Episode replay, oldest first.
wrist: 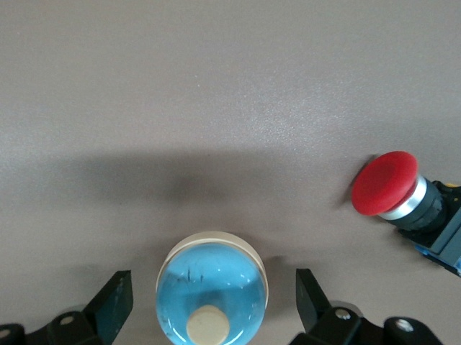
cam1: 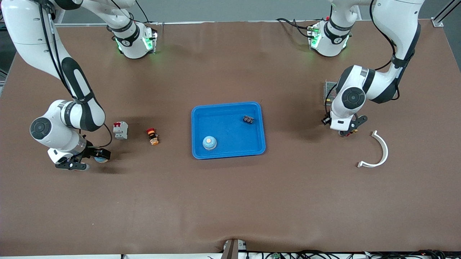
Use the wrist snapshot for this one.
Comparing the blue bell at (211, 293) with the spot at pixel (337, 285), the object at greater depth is the spot at pixel (337, 285).
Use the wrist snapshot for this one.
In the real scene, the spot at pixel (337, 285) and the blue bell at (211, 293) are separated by 8.1 cm, point to point.
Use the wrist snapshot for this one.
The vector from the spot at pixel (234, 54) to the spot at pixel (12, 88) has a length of 12.7 cm.
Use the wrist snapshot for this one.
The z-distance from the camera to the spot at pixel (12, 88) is 15.5 cm.
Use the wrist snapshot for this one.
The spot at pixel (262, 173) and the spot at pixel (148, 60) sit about 9.0 cm from each other.
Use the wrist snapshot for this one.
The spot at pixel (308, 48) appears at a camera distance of 15.5 cm.
